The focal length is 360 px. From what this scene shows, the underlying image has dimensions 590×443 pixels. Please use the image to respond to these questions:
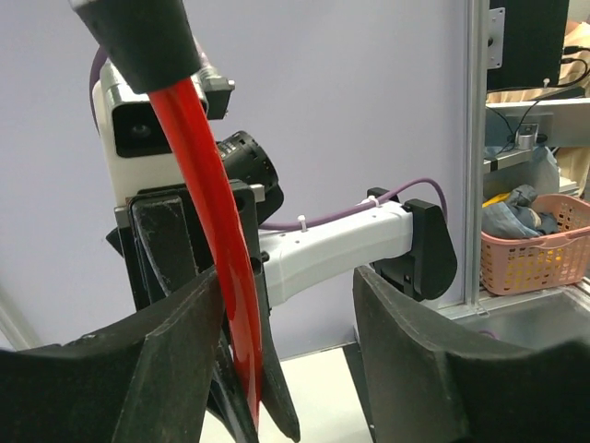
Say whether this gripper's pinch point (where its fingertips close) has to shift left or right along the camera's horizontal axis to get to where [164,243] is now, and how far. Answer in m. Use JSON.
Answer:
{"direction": "left", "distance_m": 0.056}

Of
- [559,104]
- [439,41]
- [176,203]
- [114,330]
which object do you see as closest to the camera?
[114,330]

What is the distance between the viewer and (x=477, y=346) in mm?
70

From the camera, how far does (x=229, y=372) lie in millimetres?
151

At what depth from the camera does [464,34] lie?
0.645 metres

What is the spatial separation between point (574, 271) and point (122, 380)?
104.6 centimetres

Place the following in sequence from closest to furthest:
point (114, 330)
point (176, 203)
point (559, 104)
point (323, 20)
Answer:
point (114, 330) < point (176, 203) < point (323, 20) < point (559, 104)

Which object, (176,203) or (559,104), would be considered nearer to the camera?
(176,203)

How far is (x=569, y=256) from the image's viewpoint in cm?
81.6

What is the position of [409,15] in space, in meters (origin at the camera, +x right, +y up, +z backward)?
(0.197, 0.368, -0.618)

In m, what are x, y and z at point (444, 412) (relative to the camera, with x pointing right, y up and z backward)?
(0.025, -0.032, -0.061)

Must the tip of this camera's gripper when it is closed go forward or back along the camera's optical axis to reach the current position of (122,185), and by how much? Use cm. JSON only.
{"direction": "forward", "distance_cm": 2.4}

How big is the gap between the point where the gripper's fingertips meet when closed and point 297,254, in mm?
171

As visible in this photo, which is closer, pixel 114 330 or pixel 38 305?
pixel 114 330

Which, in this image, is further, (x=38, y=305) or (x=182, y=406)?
(x=38, y=305)

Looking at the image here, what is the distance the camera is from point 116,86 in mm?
146

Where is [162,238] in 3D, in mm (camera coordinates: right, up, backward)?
(-61, -5, -162)

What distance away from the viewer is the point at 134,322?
8.8 cm

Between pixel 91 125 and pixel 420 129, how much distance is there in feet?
2.014

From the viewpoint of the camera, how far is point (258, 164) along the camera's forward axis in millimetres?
275

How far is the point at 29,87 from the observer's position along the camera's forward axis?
592 millimetres

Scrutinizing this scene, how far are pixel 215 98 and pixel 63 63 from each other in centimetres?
57.8

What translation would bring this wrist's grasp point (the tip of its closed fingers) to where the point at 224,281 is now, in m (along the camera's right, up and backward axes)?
(-0.021, -0.001, 0.025)

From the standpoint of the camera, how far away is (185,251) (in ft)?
0.548

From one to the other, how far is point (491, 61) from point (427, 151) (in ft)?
0.808

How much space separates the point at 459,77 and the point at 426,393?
0.744m

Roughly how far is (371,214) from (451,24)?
48.0 cm
